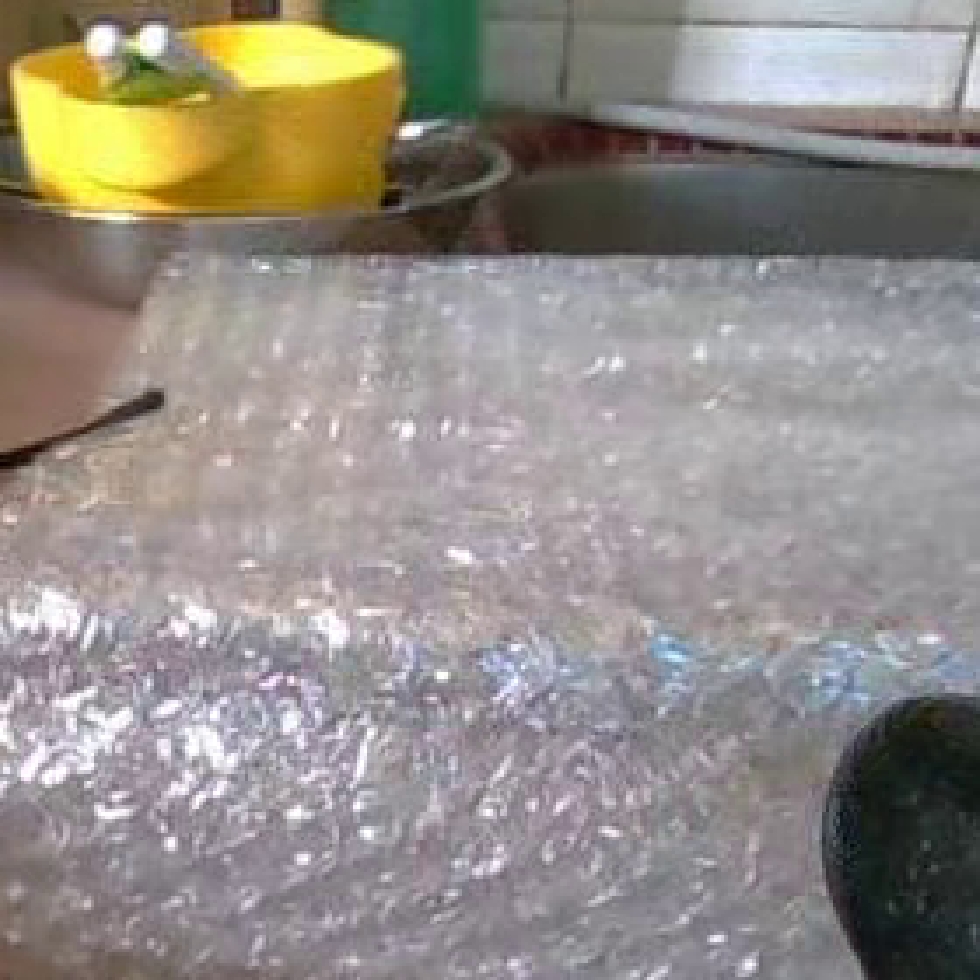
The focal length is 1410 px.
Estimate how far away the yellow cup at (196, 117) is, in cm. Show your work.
Physical size: about 10.2 cm
Opposite edges: (19, 117), (397, 117)
Apparent size = 397 - 19 = 378 px
Depth = focal length * physical size / apparent size = 1410 * 10.2 / 378 = 38.0 cm
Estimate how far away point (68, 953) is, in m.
0.234
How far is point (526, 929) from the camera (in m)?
0.211
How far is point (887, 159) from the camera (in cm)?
62.8
